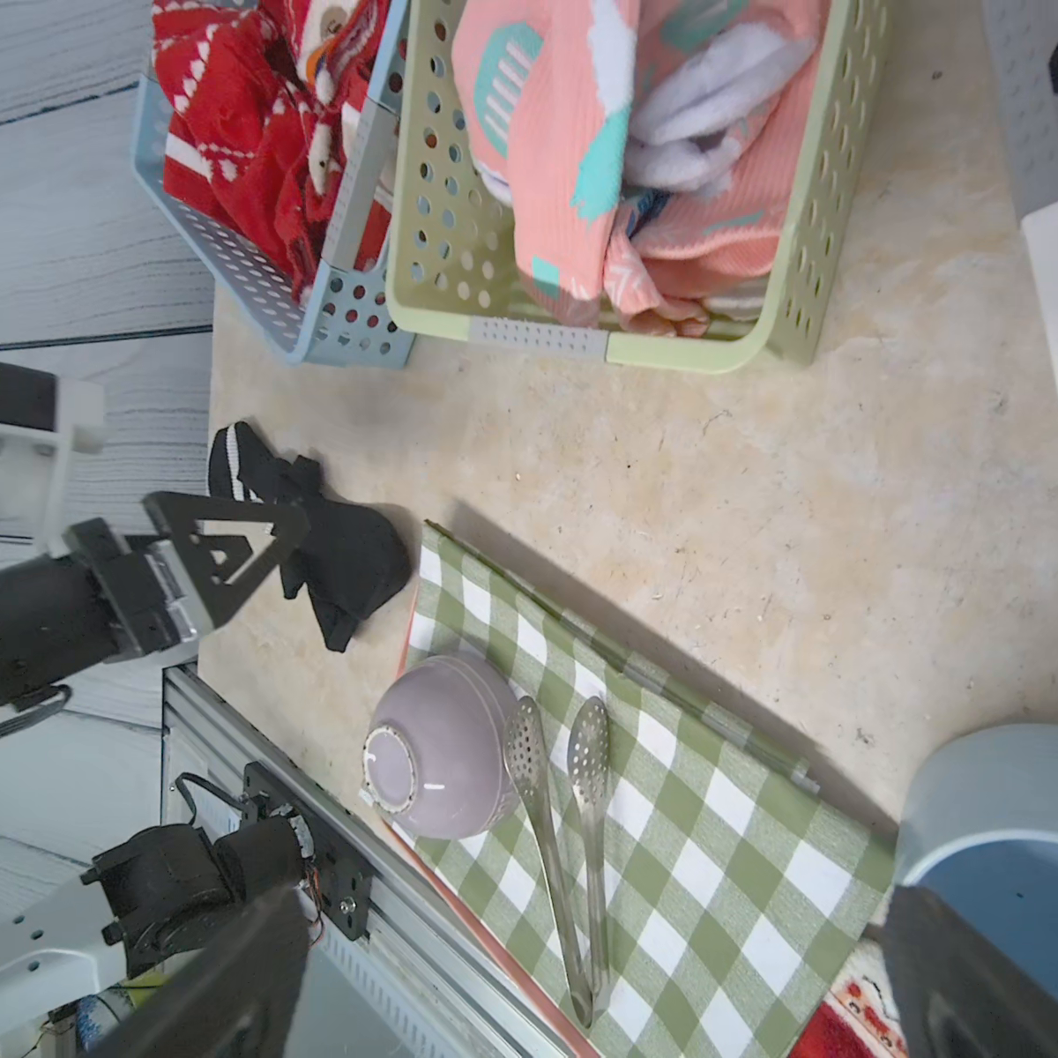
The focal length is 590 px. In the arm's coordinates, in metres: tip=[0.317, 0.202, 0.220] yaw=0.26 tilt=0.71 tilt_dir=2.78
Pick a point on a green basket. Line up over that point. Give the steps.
Green basket: pixel (455, 292)
Spot straight below the gripper: (869, 658)
Error right in the image ~ -0.207 m
Error up in the image ~ 0.171 m
Image right, in the arm's axes = (cos(yaw), sin(yaw)) = (cos(0.26), sin(0.26)) = (0.966, 0.257)
Image up, in the arm's axes = (-sin(yaw), cos(yaw)) = (-0.257, 0.966)
Move = error right * image right + error up * image up = -0.207 * (0.966, 0.257) + 0.171 * (-0.257, 0.966) = (-0.244, 0.112) m
Target = tip + move = (0.317, 0.202) + (-0.244, 0.112) = (0.073, 0.314) m
Distance to move = sqrt((-0.244)**2 + 0.112**2) = 0.268 m
Lined up already (within 0.02 m)? 0.268 >= 0.02, so no
